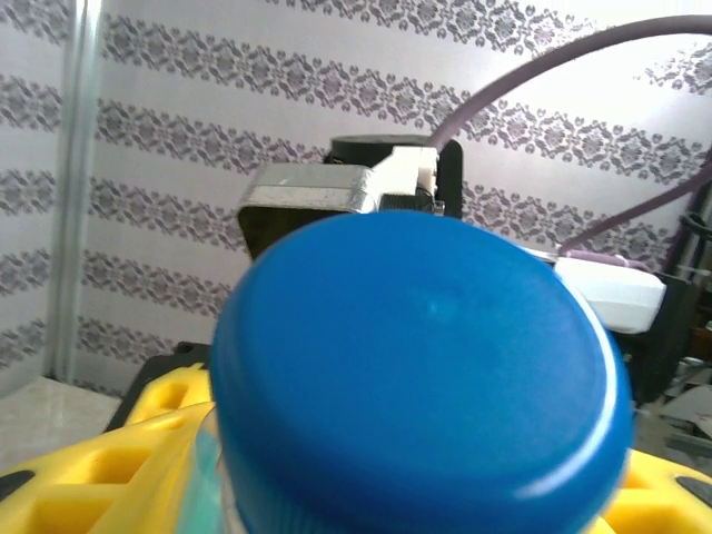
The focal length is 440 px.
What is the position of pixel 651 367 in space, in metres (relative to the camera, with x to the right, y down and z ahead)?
(0.269, 0.086, 0.385)

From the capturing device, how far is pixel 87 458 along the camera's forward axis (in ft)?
0.220

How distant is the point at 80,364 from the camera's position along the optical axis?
85.0 cm

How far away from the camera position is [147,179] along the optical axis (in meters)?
0.759

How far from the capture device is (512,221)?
0.713 meters

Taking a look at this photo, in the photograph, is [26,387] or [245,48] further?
[26,387]

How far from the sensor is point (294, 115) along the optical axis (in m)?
0.710

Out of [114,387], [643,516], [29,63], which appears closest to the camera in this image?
[643,516]

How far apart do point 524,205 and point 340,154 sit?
0.575 meters

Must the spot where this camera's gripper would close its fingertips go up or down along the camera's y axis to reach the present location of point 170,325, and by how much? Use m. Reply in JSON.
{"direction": "down", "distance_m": 0.068}

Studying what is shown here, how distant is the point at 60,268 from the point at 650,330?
0.889 metres

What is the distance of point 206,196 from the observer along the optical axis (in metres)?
0.753

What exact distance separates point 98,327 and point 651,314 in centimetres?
87.2

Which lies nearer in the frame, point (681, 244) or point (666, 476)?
point (666, 476)

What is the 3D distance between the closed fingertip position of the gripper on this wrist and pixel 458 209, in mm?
175

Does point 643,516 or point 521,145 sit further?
point 521,145

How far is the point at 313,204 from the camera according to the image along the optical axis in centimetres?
12.7

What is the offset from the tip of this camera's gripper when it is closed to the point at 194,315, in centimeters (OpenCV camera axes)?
(-28.5, 4.8, 70.9)

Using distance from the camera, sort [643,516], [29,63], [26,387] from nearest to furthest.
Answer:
1. [643,516]
2. [29,63]
3. [26,387]

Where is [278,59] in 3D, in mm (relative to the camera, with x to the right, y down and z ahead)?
(-112, -337, 695)

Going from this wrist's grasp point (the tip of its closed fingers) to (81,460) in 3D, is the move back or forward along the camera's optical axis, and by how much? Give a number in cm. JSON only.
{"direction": "back", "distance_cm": 2.7}

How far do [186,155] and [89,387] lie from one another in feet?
1.648

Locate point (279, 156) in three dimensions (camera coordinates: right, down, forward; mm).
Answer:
(-114, -190, 726)

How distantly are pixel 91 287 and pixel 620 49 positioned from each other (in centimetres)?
97.2

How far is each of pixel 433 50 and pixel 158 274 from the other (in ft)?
1.972

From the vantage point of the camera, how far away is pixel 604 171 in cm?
68.2

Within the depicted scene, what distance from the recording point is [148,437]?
7.5 centimetres
